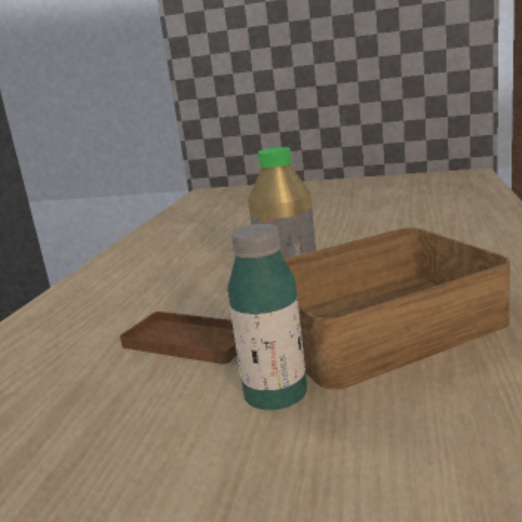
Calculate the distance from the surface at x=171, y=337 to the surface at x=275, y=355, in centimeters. 15
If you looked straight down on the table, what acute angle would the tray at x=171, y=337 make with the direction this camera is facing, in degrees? 60
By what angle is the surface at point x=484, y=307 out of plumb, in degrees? 0
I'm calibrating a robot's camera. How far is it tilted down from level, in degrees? 19
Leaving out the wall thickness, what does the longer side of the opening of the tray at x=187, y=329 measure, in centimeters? 10
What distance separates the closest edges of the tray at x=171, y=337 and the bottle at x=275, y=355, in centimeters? 4
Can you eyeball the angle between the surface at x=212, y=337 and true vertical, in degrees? 90
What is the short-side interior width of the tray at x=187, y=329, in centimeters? 5
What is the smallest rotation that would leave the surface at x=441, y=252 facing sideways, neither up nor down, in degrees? 0
